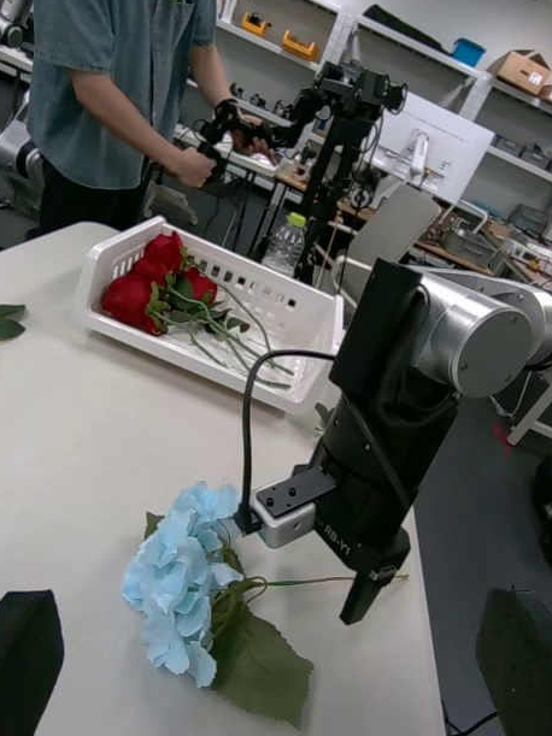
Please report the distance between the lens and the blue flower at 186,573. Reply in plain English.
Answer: It's roughly 0.33 m from the lens.
